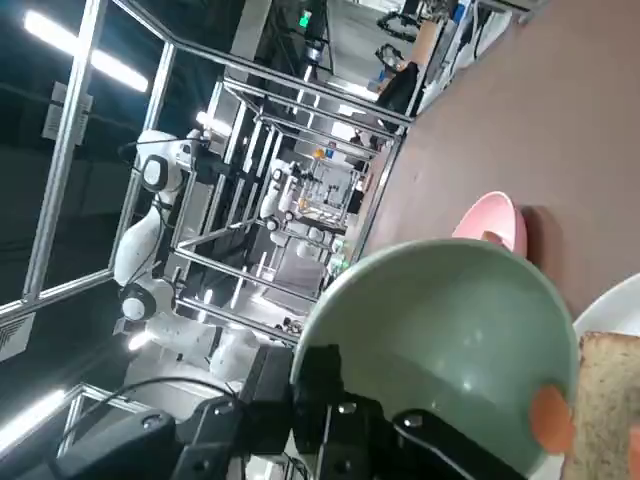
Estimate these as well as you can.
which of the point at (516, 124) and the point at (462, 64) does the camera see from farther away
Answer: point at (462, 64)
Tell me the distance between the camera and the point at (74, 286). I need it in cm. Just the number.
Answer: 160.2
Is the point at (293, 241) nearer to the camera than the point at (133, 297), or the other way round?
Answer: point at (133, 297)
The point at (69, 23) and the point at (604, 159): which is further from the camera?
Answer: point at (69, 23)
